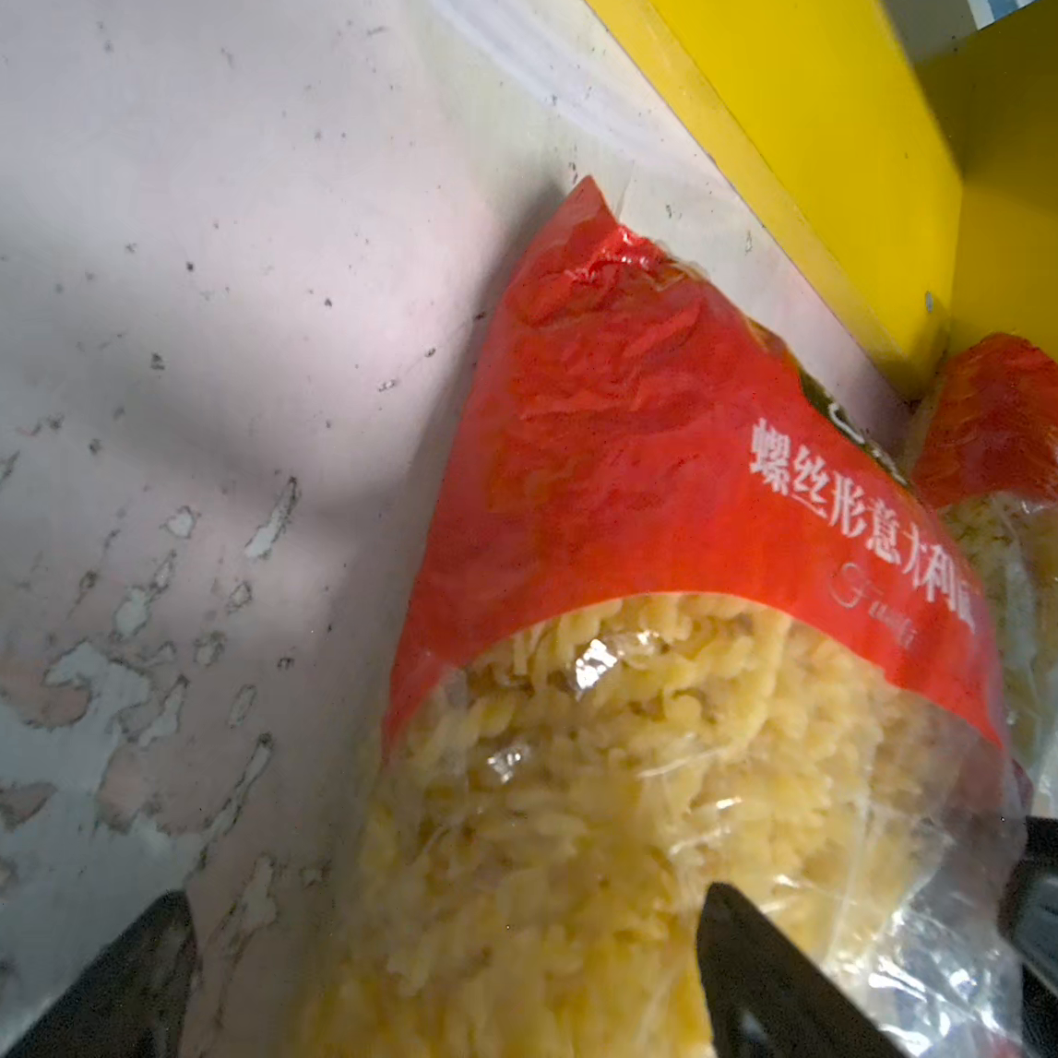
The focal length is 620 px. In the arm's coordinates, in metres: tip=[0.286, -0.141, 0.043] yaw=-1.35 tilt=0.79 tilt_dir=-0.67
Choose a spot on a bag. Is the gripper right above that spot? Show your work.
Bag: at (695, 675)
Where the gripper would land: (325, 836)
Error right in the picture: about 0.040 m
Error up in the picture: about 0.032 m
Picture right, in the arm's axes = (cos(yaw), sin(yaw)) = (cos(-1.35), sin(-1.35)) = (0.219, -0.976)
Picture up, in the arm's axes = (-sin(yaw), cos(yaw)) = (0.976, 0.219)
Move = error right * picture right + error up * picture up = 0.040 * (0.219, -0.976) + 0.032 * (0.976, 0.219) = (0.040, -0.032) m
New position = tip + move = (0.286, -0.141) + (0.040, -0.032) = (0.326, -0.173) m
Distance to move = sqrt(0.040^2 + (-0.032)^2) = 0.051 m
Lined up (within 0.02 m)? 0.051 >= 0.02, so no
